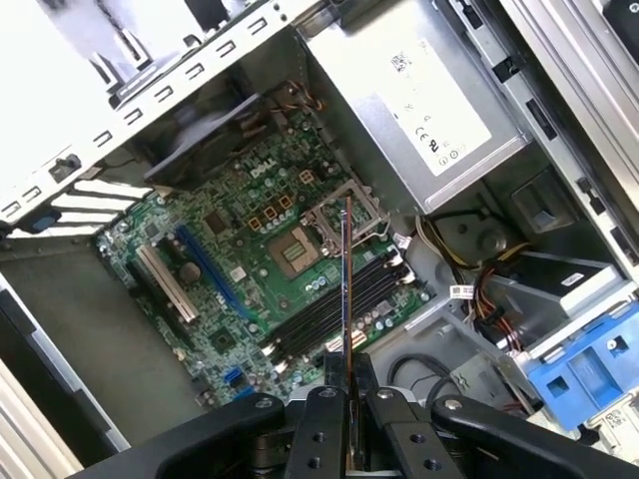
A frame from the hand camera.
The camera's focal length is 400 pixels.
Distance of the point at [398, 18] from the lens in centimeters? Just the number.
23.5

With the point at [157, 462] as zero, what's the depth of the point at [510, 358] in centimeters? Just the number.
16.9

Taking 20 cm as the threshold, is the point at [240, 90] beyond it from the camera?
Yes.

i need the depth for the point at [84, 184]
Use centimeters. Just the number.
27.8

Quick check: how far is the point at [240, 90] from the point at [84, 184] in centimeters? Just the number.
13.3

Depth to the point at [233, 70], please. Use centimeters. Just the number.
23.4

